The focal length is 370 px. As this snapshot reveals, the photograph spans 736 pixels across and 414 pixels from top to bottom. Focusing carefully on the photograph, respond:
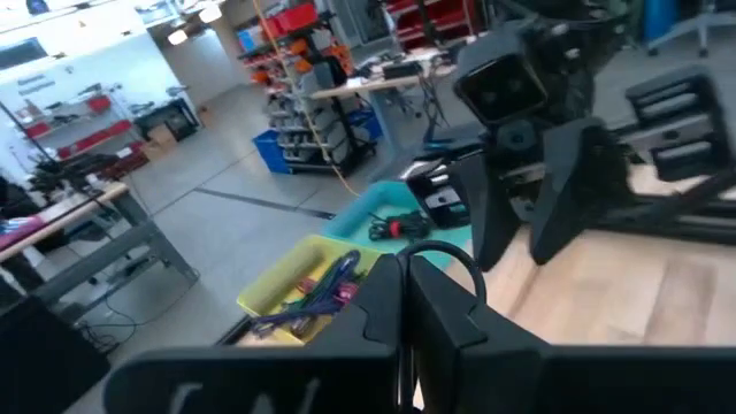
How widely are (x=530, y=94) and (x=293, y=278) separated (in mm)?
571

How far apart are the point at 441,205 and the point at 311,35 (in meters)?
3.05

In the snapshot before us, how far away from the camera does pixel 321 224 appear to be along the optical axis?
284.1 cm

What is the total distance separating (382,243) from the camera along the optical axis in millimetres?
719

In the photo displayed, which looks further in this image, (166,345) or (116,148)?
(116,148)

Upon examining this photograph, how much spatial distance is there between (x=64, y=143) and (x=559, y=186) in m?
6.74

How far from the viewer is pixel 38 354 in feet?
6.55

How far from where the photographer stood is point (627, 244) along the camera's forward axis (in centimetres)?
50.1

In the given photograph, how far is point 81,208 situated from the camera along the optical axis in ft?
7.31

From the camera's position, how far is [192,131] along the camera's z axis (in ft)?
20.94

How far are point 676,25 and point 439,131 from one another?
10.594 feet

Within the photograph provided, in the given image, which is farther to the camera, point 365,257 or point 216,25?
point 216,25

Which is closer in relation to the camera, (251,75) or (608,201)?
(608,201)

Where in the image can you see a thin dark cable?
(470,263)

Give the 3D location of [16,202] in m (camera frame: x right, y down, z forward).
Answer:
(-2.365, -0.052, 2.462)

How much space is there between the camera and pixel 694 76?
6.82 inches

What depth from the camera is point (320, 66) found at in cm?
277.8

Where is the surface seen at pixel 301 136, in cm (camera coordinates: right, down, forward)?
(-66.4, -71.5, 357.9)
